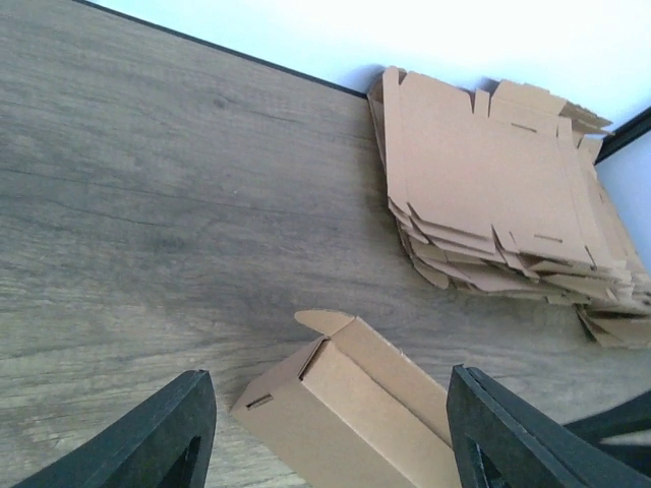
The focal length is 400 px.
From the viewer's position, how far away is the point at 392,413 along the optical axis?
0.710ft

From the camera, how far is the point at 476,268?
1.628 feet

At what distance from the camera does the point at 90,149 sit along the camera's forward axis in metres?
0.35

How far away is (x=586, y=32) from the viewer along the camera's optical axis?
56.5 cm

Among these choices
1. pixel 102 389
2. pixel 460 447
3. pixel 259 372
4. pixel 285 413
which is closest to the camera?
pixel 460 447

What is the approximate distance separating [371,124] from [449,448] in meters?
0.45

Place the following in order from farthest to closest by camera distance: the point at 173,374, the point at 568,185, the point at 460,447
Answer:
the point at 568,185 → the point at 173,374 → the point at 460,447

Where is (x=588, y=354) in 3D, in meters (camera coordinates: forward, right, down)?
(0.547, 0.359, 0.148)

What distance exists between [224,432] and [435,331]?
0.807 feet

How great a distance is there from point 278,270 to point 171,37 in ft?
1.03

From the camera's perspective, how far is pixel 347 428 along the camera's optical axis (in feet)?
0.67

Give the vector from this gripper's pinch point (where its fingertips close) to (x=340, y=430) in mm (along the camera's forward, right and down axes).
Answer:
(117, 5, 63)

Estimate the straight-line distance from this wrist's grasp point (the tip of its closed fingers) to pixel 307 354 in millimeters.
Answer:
131

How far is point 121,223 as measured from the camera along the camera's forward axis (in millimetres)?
333

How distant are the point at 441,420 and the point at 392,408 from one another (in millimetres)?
27

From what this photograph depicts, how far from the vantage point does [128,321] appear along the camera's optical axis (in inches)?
11.83

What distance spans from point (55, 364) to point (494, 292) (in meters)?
0.43

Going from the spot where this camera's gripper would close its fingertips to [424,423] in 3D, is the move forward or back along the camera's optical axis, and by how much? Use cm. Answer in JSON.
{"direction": "forward", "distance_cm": 12.5}

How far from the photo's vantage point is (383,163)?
50.3cm

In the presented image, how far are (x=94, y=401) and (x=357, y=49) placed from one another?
508 millimetres

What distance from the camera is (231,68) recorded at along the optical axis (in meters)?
0.48

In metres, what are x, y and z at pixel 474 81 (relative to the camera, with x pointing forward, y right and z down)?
(0.623, 0.228, -0.261)

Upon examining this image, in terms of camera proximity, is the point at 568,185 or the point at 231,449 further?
the point at 568,185

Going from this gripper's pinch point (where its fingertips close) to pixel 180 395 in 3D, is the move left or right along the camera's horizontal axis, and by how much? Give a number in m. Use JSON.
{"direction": "left", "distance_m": 0.030}

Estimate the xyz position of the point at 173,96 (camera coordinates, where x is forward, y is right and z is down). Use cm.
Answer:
(42.4, -16.7, -16.2)

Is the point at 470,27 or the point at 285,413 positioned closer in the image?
the point at 285,413

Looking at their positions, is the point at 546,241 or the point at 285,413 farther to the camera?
the point at 546,241
